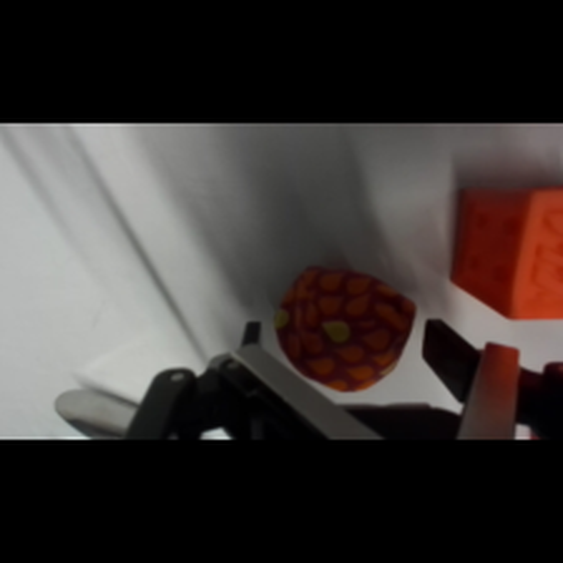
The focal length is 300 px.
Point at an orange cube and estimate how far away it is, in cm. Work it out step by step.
Position in the image: (508, 252)
Opposite edges: (507, 192), (507, 317)
Size in pixels = 317 − 192 = 125 px
Real size ≈ 5.7 cm
Depth = focal length × real size / size in pixels = 300 × 5.7 / 125 = 13.7 cm
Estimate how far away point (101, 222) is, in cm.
17.5
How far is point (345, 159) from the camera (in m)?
0.161
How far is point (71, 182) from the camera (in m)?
0.168
